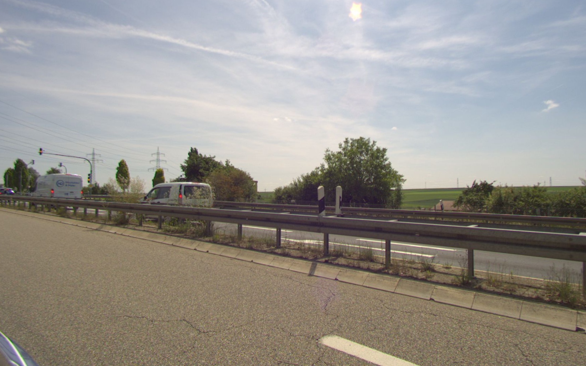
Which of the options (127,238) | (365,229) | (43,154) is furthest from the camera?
(43,154)

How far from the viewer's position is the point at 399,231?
5.53 meters

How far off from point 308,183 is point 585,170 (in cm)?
2994

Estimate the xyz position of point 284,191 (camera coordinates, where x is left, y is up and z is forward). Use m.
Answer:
(1.24, -1.12, 52.22)

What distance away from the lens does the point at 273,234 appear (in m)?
12.3

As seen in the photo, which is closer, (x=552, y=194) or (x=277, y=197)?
(x=552, y=194)

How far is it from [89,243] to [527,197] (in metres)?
29.7

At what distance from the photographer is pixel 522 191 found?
2862 centimetres

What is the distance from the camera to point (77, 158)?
51.1 m

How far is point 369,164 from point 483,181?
52.9 feet

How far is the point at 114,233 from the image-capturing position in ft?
37.1

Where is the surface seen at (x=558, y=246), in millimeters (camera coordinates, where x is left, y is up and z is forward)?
(-3151, -728, 4157)

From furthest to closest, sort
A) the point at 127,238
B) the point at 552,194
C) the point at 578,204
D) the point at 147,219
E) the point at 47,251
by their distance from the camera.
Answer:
the point at 552,194
the point at 578,204
the point at 147,219
the point at 127,238
the point at 47,251

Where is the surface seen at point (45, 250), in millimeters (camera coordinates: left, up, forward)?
(5733, -1520, 8419)

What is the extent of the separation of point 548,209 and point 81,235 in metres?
29.1

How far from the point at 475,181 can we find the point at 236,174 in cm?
3042

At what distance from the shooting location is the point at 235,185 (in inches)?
1345

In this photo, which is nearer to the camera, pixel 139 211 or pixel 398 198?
pixel 139 211

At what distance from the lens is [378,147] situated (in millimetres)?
39488

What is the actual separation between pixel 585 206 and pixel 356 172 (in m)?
20.0

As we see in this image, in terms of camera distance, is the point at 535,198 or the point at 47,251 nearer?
the point at 47,251

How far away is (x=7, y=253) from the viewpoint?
26.6ft

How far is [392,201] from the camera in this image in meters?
38.1
